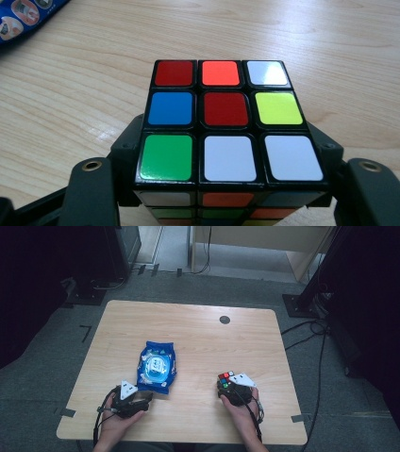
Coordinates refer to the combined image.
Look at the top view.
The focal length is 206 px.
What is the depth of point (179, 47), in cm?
17.9
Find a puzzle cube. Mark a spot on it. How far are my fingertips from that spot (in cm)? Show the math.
Where the fingertips would meet: at (215, 125), depth ≈ 11.2 cm
Puzzle cube: at (221, 125), depth ≈ 7.1 cm
Ahead = object depth − fingertip depth = 7.1 − 11.2 = -4.1 cm
Right of the fingertips ≈ -0.1 cm
Down from the fingertips ≈ -0.2 cm
Straight-line distance = √(ahead² + right² + down²) = √((-4.1)² + (-0.1)² + (-0.2)²) = 4.1 cm
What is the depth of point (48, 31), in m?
0.190
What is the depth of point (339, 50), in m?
0.179
